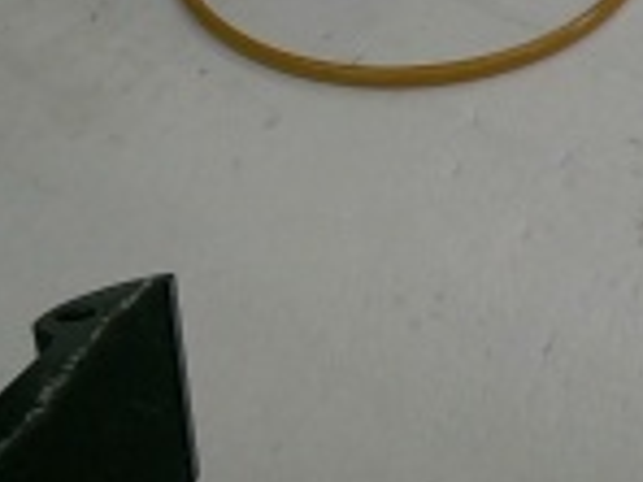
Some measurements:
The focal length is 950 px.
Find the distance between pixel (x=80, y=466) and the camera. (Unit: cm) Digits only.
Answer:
7.8
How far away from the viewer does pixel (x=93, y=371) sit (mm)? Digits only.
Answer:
81
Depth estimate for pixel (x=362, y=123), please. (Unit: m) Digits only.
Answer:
0.260
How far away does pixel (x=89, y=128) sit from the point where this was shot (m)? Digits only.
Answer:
0.274
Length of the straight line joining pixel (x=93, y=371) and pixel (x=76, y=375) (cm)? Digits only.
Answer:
0.3
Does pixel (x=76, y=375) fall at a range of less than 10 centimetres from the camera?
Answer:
yep
